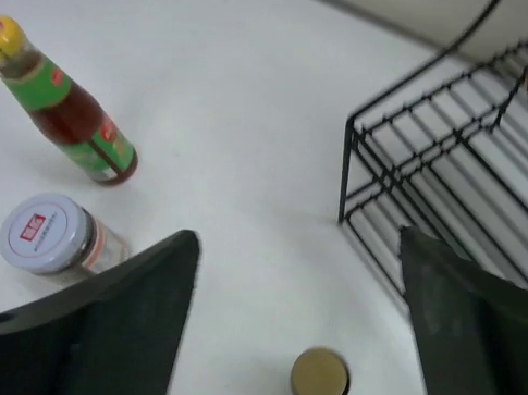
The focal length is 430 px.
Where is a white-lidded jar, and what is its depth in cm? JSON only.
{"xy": [51, 235], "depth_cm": 31.8}
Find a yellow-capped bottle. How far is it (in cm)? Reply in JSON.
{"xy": [68, 115], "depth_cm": 34.8}
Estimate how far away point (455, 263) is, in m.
0.104
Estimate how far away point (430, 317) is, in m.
0.110
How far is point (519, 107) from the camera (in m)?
0.469
